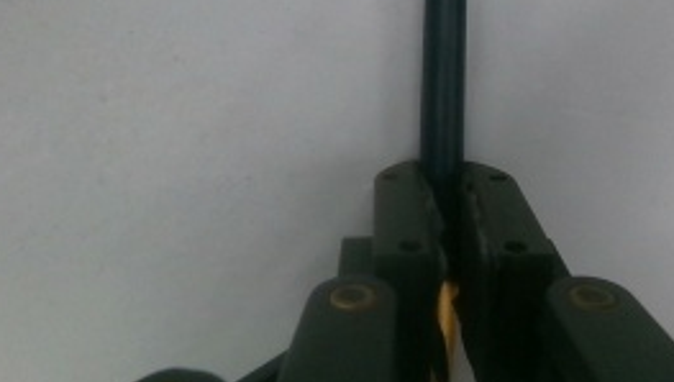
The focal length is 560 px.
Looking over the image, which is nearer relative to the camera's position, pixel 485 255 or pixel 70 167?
pixel 485 255

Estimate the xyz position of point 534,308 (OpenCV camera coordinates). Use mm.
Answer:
(27, 16, 74)

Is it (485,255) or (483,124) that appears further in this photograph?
(483,124)

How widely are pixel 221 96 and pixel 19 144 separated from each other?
0.04m

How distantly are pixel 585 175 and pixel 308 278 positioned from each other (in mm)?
60

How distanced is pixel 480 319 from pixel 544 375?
1.1 centimetres

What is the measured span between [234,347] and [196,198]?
31 millimetres

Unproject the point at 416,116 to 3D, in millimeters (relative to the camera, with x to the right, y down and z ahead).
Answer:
(15, -14, 104)

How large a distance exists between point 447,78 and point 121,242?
69mm

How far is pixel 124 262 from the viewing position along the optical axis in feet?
0.36

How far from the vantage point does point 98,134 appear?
106 mm

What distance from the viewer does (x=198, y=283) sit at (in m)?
0.11

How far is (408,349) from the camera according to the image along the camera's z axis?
7.7cm

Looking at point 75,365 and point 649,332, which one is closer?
point 649,332

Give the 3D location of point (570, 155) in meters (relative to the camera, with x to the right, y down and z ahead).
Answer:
(0.047, -0.007, 0.108)

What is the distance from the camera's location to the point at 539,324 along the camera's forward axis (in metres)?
0.07

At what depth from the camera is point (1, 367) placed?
0.12 m

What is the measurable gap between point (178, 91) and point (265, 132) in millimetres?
17

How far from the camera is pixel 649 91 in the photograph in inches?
4.16

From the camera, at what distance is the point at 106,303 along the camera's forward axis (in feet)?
0.37

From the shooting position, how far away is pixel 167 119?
0.11 m
